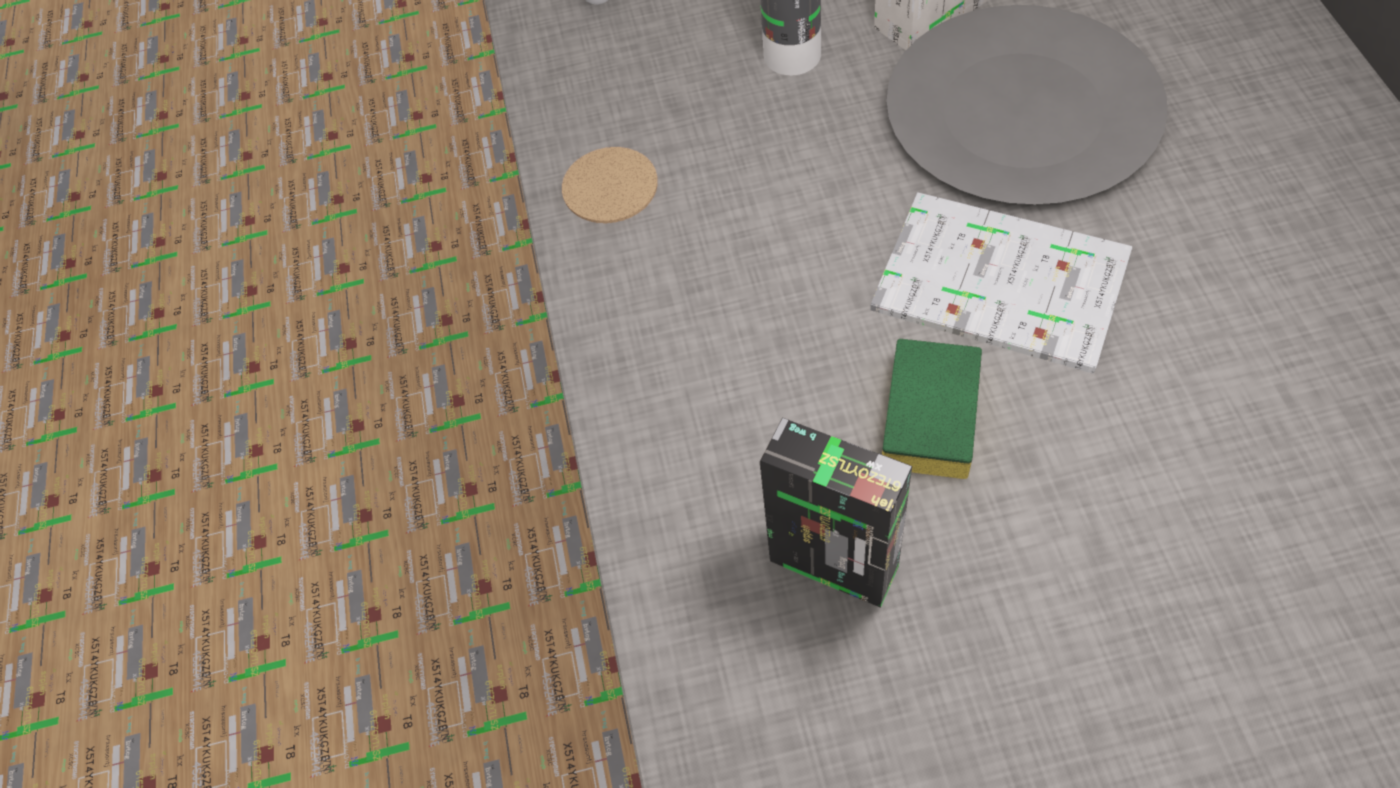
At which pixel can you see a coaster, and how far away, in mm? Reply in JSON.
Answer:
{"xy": [609, 185], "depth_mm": 1142}

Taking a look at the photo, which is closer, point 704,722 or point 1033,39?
point 704,722

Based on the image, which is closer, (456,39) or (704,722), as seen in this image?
(704,722)

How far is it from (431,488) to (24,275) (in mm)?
965

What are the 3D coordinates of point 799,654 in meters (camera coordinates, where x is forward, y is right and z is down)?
(0.886, 0.076, 0.198)

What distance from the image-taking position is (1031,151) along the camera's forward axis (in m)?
1.11

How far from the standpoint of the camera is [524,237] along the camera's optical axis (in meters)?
2.10

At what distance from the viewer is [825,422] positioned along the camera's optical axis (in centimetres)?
98.7

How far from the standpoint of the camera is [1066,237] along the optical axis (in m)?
1.05

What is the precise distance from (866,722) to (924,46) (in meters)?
0.69

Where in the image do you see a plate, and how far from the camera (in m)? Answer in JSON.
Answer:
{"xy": [1027, 104], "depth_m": 1.146}

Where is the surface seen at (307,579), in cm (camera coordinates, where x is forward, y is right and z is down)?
(179.2, -60.5, 28.6)

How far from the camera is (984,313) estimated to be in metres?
1.02

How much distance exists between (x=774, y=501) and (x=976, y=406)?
0.719ft

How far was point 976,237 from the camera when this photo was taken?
1.06 metres

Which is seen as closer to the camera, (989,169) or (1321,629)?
(1321,629)

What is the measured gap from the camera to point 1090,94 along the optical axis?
45.08 inches

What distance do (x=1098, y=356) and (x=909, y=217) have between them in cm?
21.7

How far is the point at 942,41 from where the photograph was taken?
3.896ft
